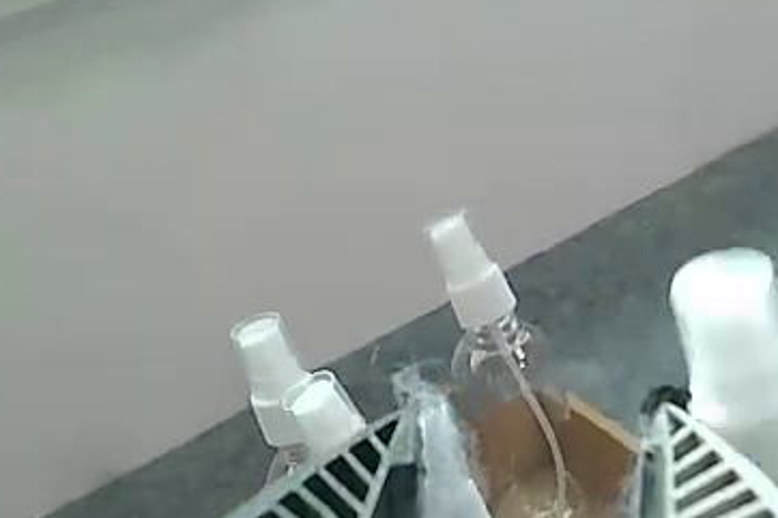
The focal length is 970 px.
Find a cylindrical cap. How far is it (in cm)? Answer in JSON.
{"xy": [319, 405], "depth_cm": 27.9}
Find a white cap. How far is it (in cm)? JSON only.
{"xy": [482, 297], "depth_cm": 35.3}
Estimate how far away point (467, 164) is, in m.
0.56
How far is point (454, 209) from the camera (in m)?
0.57
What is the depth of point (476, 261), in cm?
35.3
